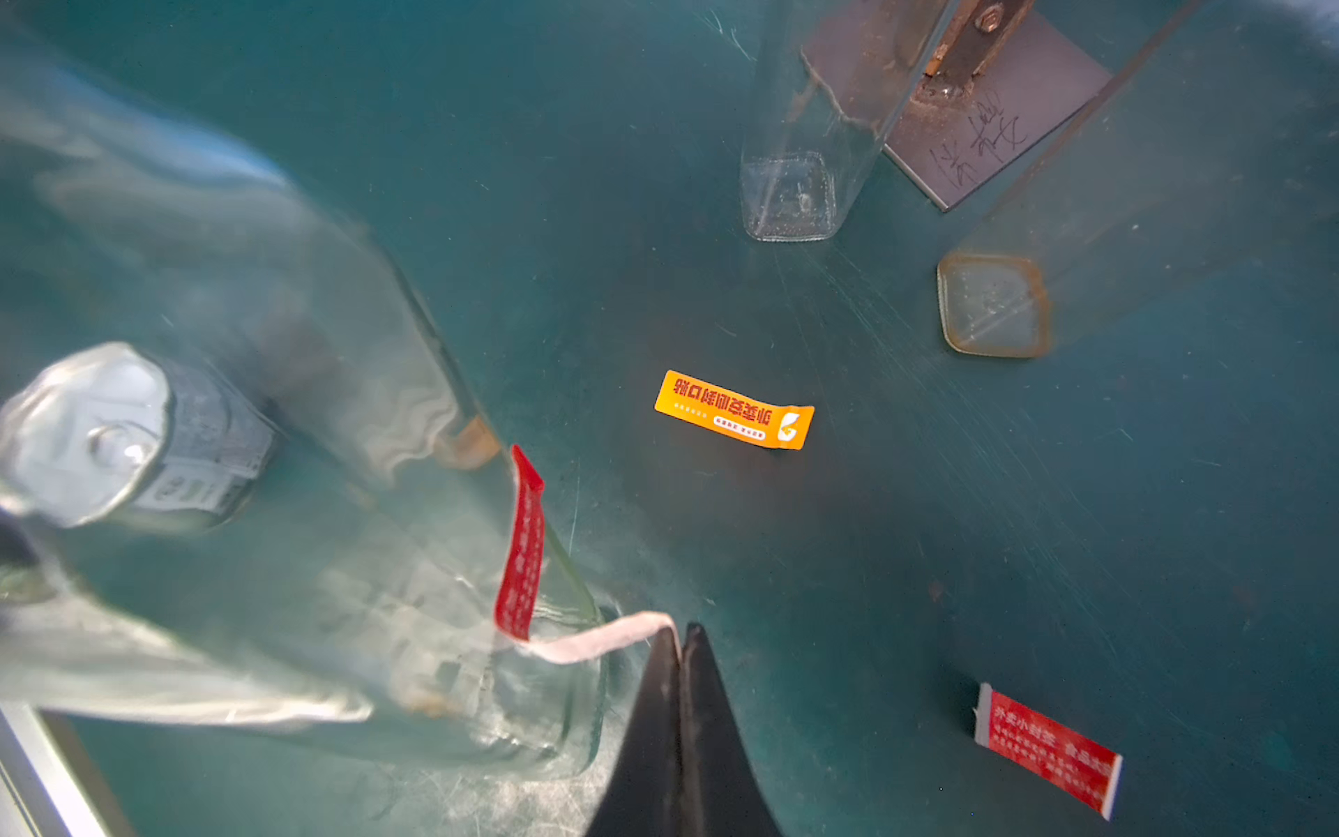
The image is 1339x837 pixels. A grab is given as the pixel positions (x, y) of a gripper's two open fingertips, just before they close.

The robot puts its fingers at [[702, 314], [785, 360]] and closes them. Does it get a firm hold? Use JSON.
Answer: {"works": false, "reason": "misses"}

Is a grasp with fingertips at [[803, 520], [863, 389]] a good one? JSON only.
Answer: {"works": false, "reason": "misses"}

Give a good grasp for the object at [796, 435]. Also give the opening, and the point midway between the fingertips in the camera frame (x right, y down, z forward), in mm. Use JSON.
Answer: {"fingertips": [[759, 411], [822, 448]], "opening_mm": 35, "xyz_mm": [61, 16, 234]}

